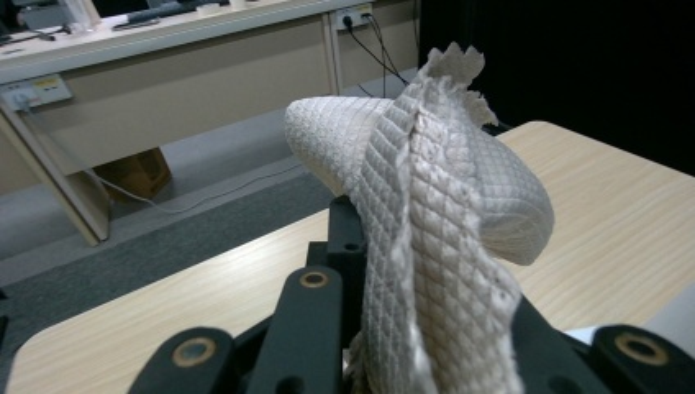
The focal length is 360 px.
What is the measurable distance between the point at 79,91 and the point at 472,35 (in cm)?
146.4

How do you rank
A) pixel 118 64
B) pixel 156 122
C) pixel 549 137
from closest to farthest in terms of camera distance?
pixel 549 137
pixel 118 64
pixel 156 122

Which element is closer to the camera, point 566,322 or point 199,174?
point 566,322

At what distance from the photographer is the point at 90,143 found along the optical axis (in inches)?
52.72

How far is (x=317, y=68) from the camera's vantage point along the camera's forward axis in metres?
1.614

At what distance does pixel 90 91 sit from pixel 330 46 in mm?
938

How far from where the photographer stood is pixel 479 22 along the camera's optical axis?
4.479ft

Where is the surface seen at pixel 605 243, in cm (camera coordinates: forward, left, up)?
(39.5, -28.9, -5.1)

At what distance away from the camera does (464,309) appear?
0.198 ft

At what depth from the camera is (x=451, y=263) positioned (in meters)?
0.063

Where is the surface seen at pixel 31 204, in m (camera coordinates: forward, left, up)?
(1.874, 1.673, -0.035)

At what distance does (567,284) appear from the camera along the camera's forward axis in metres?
0.359

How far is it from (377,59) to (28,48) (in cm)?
131.8

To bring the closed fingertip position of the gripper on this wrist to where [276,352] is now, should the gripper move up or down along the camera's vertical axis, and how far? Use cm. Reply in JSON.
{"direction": "down", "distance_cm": 1.8}

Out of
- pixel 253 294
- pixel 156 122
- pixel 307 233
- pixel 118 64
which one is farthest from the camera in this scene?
pixel 156 122

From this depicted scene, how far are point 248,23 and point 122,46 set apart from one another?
439mm

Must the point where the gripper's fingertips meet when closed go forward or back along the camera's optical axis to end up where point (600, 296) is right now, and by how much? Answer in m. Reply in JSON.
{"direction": "forward", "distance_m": 0.232}

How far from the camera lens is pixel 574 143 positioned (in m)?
0.561

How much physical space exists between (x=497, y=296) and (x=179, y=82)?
5.065ft

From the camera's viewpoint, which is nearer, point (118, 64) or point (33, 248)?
point (118, 64)

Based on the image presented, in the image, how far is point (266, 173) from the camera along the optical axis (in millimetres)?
1837

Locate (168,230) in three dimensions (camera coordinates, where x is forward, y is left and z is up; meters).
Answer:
(1.550, 0.783, -0.144)

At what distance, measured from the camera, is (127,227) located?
5.272 feet

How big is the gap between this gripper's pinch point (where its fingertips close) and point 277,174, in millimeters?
1744

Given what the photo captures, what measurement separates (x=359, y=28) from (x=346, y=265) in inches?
66.51

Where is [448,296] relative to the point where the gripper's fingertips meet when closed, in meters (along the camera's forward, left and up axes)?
(-0.051, -0.008, -0.010)
